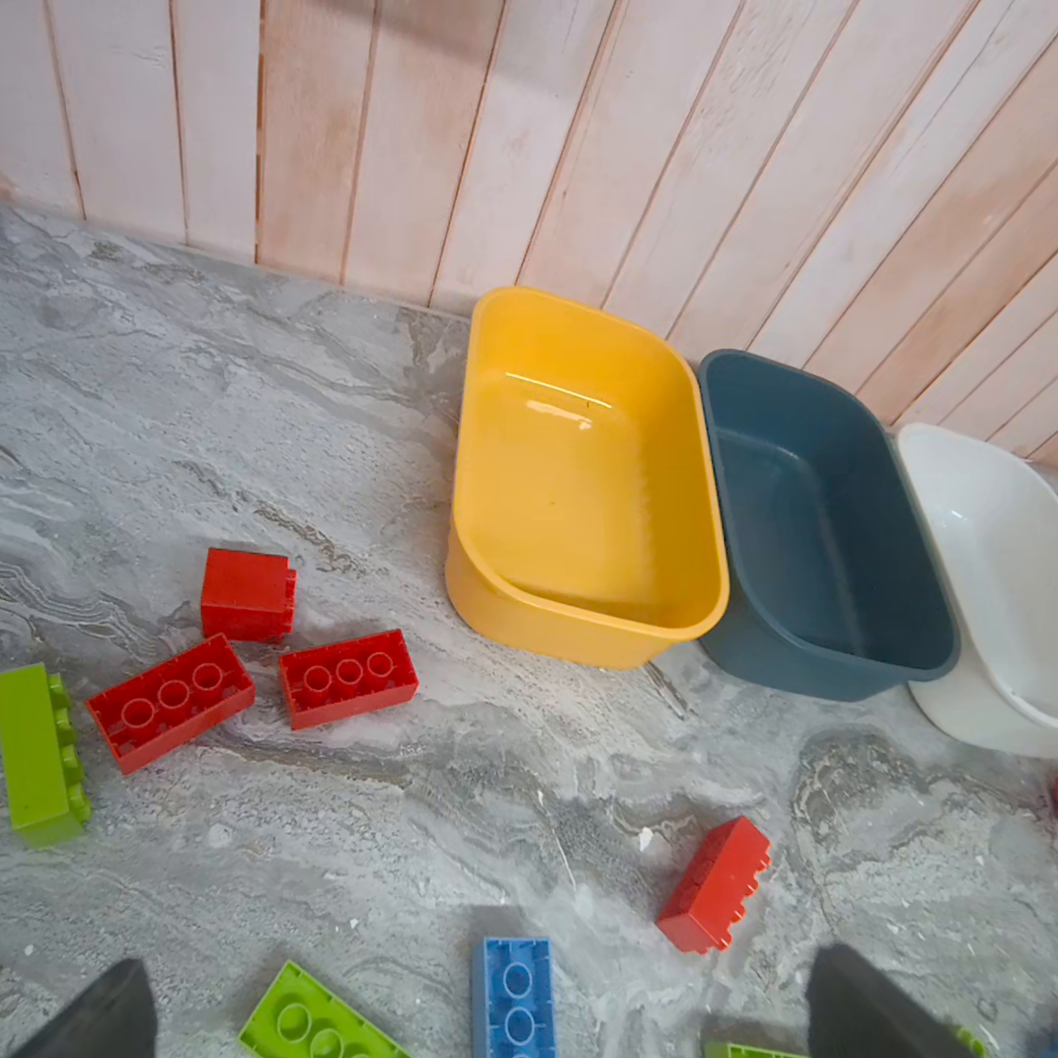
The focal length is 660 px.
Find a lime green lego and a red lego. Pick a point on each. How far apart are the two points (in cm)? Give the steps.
Lime green lego: at (49, 807), depth ≈ 25.6 cm
Red lego: at (701, 915), depth ≈ 31.6 cm
Difference across the image ≈ 27.8 cm
Depth difference = 31.6 - 25.6 = 6.0 cm
Distance = √(difference across the image² + depth difference²) = √(27.8² + 6.0²) = 28.4 cm
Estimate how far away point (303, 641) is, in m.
0.35
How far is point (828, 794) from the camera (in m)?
0.41
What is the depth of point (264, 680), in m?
0.34
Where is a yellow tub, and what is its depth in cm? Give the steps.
Position in the image: (589, 573)
Edge pixels: (456, 466), (715, 492)
Size in pixels = √((715 - 456)² + (492 - 466)²) = 260 px
True size ≈ 16.6 cm
Depth = focal length · true size / size in pixels = 660 · 16.6 / 260 = 42.1 cm
